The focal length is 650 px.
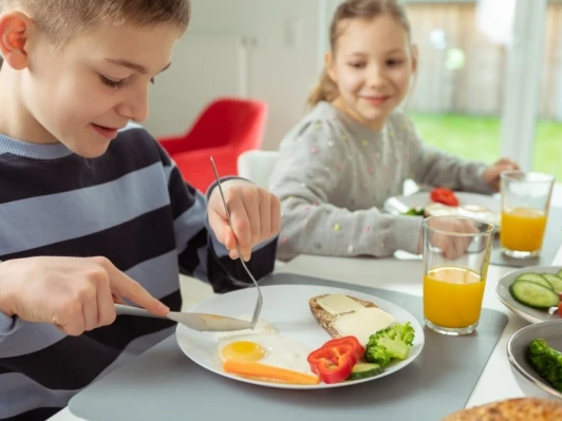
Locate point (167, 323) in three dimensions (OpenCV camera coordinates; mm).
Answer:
(-217, 217, 1250)

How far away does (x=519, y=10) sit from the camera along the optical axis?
355 cm

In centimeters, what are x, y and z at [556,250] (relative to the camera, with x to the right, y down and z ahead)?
(55, 8, 130)

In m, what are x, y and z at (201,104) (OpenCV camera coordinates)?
(-0.58, -0.77, 4.74)

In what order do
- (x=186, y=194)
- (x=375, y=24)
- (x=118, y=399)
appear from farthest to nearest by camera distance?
(x=375, y=24)
(x=186, y=194)
(x=118, y=399)

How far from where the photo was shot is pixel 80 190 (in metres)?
1.11

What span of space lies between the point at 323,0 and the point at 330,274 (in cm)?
329

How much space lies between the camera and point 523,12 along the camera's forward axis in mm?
3545

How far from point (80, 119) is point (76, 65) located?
8cm

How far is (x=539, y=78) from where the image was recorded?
3713 millimetres

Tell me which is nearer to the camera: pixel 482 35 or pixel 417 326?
pixel 417 326

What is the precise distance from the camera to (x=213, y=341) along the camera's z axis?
850mm

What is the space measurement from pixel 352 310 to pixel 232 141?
2.94 m

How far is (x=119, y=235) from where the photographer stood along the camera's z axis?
3.82ft

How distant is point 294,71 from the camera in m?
4.30

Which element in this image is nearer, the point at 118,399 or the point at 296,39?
the point at 118,399

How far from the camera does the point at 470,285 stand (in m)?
0.89

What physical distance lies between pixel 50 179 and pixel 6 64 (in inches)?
7.4

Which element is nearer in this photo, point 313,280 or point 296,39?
point 313,280

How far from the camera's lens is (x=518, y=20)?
357 centimetres

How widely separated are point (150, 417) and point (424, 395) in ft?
1.00

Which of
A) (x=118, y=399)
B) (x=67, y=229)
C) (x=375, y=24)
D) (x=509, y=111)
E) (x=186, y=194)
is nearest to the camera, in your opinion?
(x=118, y=399)

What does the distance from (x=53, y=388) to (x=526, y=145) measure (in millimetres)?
3328
